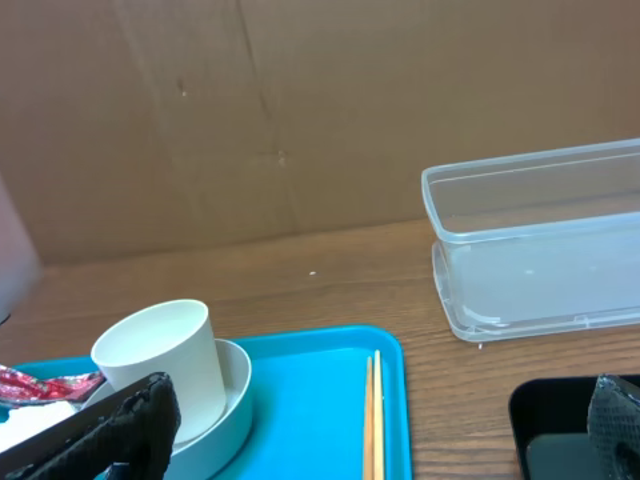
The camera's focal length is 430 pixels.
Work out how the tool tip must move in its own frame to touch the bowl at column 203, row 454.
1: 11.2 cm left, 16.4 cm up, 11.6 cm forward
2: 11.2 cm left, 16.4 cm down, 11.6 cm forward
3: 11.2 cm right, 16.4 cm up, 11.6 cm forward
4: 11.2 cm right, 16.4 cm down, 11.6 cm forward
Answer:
2
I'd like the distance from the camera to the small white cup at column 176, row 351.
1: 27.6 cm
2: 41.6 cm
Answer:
1
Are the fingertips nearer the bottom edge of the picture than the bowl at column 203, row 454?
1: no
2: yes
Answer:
1
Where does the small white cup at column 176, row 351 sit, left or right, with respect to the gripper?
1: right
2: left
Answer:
2
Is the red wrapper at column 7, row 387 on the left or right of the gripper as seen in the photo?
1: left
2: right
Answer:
1
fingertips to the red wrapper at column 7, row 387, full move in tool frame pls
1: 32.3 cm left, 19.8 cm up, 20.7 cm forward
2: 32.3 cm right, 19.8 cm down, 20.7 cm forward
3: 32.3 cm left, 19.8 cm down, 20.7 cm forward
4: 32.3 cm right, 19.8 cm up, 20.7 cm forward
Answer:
3
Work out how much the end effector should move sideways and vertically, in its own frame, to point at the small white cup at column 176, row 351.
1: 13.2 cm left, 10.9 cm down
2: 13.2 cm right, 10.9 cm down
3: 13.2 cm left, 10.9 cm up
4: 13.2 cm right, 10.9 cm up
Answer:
1
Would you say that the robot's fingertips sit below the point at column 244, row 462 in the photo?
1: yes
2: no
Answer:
2
